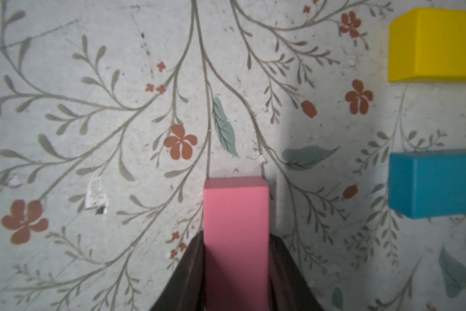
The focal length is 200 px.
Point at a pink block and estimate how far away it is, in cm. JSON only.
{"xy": [235, 198], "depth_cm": 8.3}
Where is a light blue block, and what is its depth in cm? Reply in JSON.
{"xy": [449, 182], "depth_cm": 10.0}
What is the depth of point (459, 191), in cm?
10.2
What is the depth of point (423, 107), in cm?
11.2
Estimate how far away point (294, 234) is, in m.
0.10
